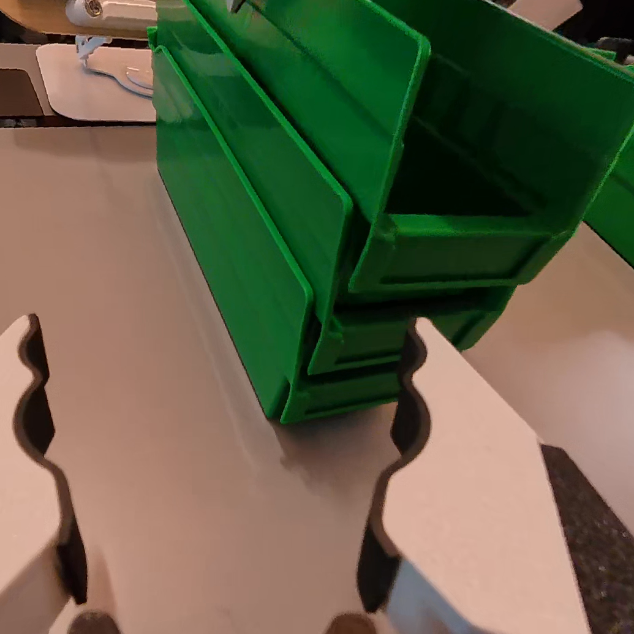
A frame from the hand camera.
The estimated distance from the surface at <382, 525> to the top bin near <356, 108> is 14.4 centimetres.
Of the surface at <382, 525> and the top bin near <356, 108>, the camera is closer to the surface at <382, 525>.
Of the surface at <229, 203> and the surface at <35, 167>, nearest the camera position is the surface at <229, 203>.
